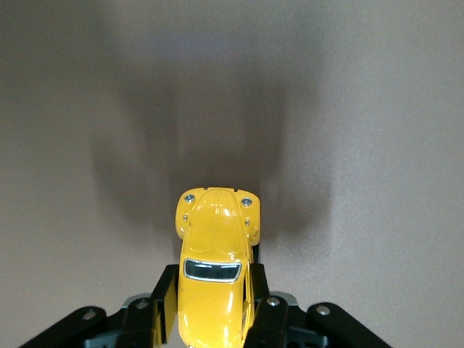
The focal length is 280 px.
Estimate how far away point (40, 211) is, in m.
0.19
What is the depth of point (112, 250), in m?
0.19
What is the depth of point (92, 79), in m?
0.17
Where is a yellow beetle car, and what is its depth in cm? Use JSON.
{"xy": [216, 217], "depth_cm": 13.9}
